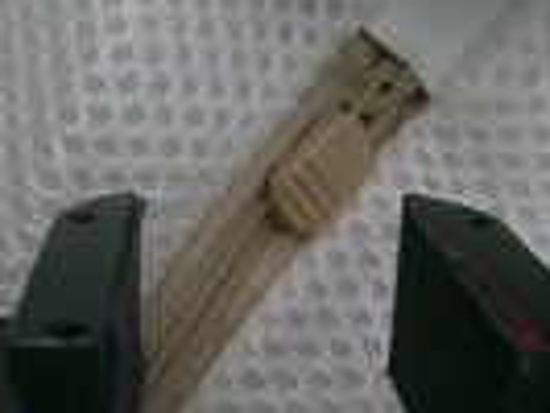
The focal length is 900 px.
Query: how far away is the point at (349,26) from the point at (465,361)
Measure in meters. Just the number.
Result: 0.072
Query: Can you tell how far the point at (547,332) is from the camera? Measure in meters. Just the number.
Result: 0.075
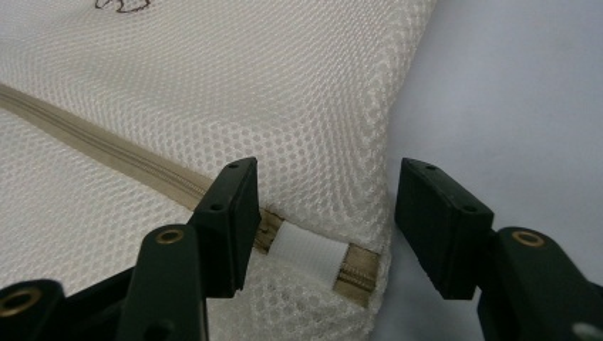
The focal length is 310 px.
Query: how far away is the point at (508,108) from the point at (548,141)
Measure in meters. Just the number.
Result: 0.018
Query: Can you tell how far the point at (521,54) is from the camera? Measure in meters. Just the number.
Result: 0.129
